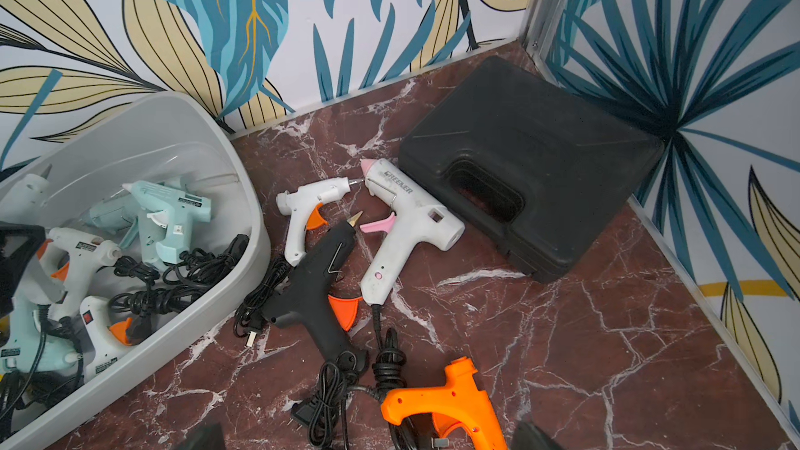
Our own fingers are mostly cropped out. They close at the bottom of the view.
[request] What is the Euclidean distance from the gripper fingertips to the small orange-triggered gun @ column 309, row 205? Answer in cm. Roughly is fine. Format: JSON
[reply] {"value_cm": 35}
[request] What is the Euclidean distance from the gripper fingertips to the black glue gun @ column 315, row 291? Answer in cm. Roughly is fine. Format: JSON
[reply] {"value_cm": 27}
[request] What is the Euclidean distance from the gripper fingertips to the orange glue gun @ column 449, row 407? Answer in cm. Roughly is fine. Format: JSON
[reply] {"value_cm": 23}
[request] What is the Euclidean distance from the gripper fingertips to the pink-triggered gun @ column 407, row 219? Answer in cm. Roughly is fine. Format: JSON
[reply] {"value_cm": 30}
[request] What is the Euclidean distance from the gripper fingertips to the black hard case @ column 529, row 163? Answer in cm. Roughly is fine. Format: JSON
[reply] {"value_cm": 34}
